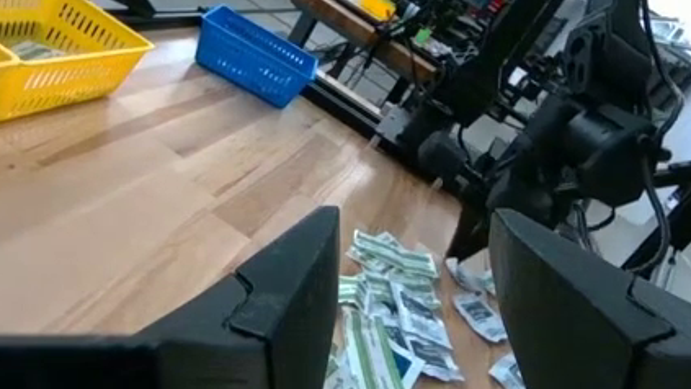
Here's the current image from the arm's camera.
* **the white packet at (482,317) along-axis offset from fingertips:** 31.6 centimetres
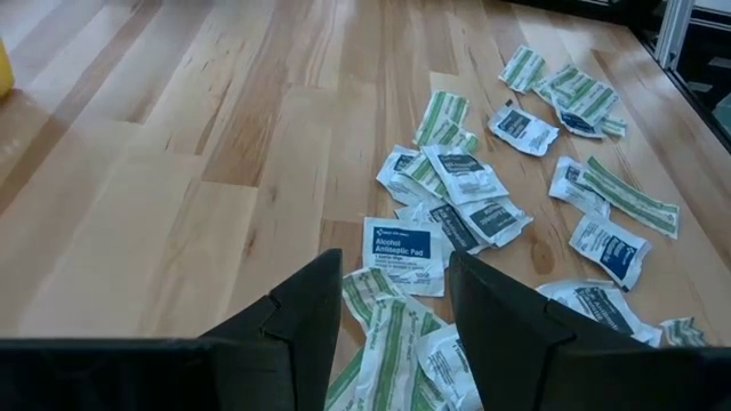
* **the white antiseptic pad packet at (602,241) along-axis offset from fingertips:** 15.0 centimetres
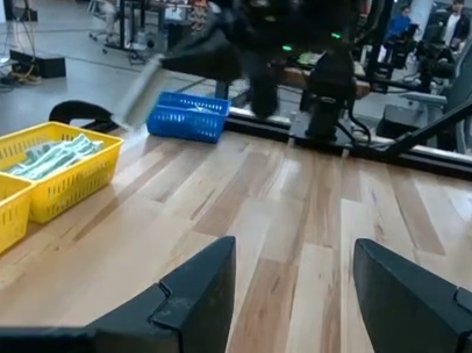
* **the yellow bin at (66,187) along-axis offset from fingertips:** 28.3 centimetres
